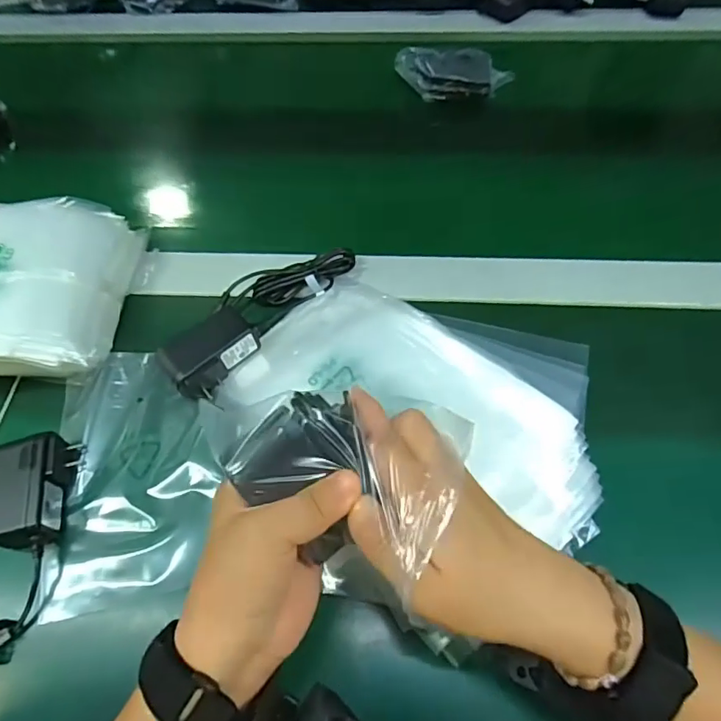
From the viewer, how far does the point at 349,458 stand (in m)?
0.238

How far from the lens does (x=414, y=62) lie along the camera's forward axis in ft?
2.005

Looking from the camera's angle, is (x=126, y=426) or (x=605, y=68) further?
(x=605, y=68)

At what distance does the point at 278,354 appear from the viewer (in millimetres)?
414

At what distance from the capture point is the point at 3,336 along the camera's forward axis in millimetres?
377

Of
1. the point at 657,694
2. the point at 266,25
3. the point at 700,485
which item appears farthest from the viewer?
the point at 266,25

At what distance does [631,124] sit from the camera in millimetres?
1126

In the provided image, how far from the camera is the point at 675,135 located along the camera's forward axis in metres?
1.054

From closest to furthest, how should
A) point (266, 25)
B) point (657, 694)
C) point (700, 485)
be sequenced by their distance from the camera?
point (657, 694), point (700, 485), point (266, 25)

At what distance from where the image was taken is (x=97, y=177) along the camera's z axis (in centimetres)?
111.1

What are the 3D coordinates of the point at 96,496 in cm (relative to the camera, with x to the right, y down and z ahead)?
(-18.7, 9.6, 36.6)

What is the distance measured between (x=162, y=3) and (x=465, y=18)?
0.434m

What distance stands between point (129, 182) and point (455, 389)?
1070mm

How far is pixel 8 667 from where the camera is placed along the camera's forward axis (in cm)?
32.0

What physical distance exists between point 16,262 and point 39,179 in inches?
33.00

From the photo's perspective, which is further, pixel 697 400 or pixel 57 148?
pixel 57 148

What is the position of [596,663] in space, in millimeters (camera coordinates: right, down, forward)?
(101, 129, 221)

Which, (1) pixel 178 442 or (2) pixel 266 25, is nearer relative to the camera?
(1) pixel 178 442

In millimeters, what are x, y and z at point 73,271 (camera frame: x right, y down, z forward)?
(-231, -72, 416)

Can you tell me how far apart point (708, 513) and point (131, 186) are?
47.60 inches

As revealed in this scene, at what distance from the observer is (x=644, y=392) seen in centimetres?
46.8

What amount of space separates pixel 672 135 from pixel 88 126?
3.936 ft

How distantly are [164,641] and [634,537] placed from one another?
1.338 ft
